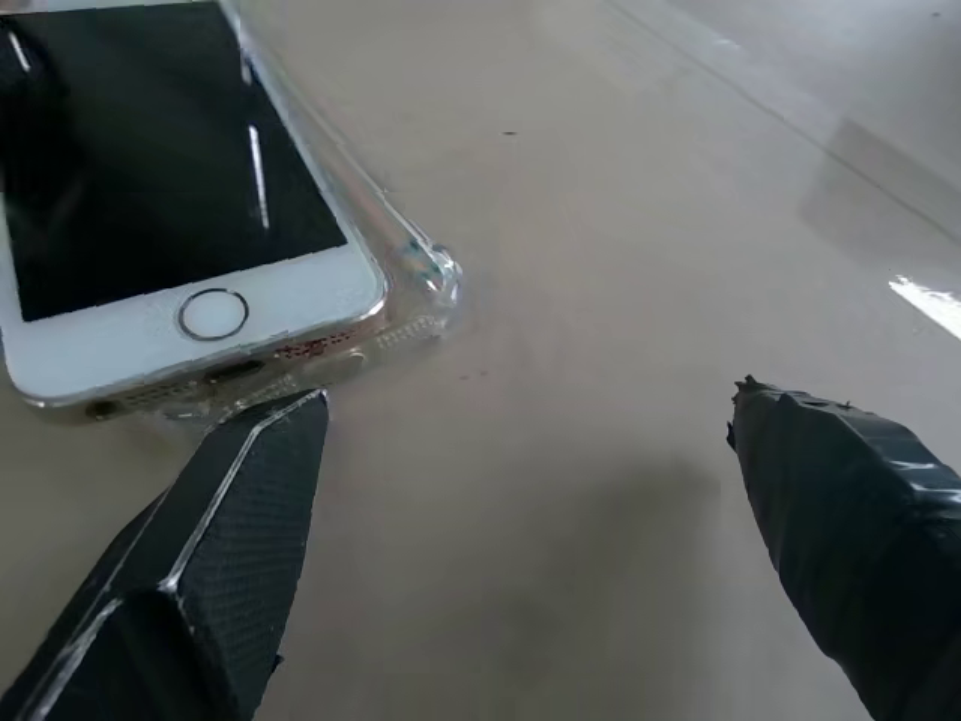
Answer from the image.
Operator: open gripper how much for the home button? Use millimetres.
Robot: roughly 12 mm
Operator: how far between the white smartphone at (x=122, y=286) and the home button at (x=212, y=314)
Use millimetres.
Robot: roughly 18 mm
